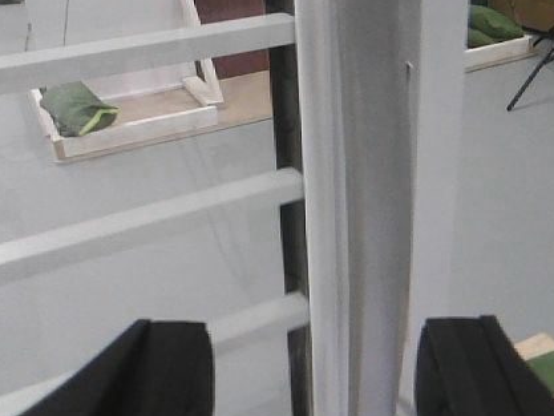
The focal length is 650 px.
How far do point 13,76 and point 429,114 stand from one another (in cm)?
15.1

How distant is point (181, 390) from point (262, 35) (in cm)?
18.3

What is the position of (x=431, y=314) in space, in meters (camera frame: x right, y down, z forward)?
(0.079, 0.054, 0.331)

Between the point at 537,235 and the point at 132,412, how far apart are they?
1.75 m

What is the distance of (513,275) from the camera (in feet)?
5.28

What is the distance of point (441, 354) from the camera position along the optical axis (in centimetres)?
10.1

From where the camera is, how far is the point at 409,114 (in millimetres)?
244

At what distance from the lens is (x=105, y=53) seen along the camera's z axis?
0.24m

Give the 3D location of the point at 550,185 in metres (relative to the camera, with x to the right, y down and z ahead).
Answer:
(0.822, -0.068, 1.923)

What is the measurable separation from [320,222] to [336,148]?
0.03 meters

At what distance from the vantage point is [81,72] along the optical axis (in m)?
0.24

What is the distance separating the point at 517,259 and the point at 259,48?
1.53 meters

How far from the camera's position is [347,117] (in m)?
0.24

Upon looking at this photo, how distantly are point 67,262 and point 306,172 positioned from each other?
0.341 ft

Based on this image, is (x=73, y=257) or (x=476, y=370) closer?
(x=476, y=370)

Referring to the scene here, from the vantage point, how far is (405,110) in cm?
23.6

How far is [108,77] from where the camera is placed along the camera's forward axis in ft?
0.81

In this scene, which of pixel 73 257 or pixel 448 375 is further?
pixel 73 257

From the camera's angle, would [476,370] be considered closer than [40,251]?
Yes

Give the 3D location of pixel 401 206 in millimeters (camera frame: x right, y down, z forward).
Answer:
(49, 0, 254)

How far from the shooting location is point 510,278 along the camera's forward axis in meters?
1.61
